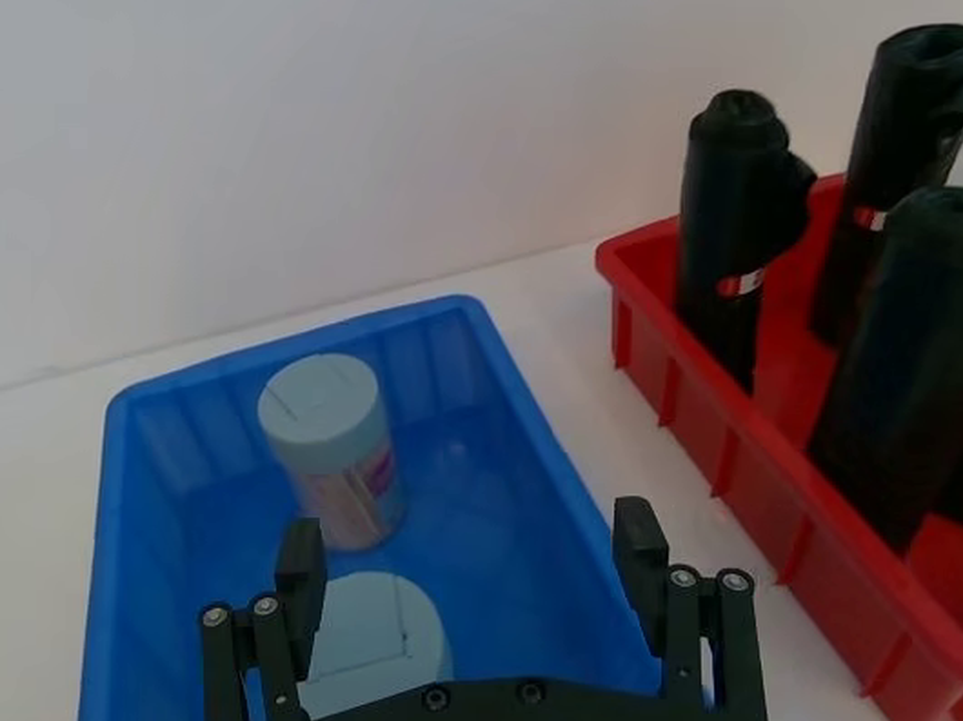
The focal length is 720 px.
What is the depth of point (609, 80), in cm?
42.7
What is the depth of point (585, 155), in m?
0.45
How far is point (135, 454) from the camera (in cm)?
29.8
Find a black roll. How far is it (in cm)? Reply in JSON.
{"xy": [745, 187], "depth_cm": 26.9}
